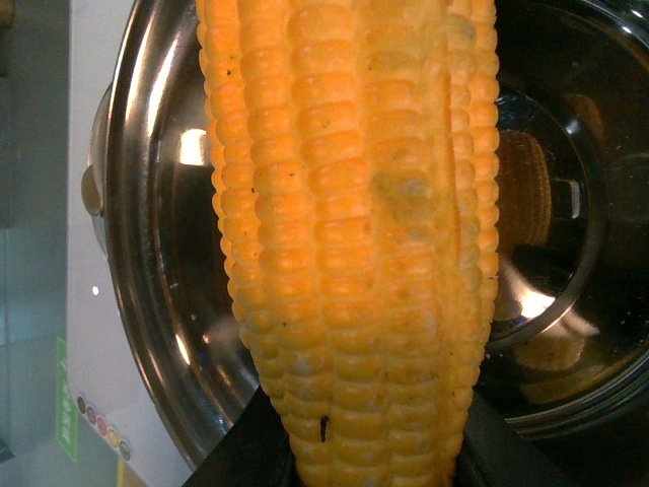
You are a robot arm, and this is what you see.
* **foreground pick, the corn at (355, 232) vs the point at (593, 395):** the corn at (355, 232)
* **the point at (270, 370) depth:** 64 millimeters
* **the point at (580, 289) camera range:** 169 millimeters
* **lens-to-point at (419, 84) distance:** 56 millimeters
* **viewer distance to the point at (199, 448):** 155 millimeters
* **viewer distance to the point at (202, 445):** 156 millimeters
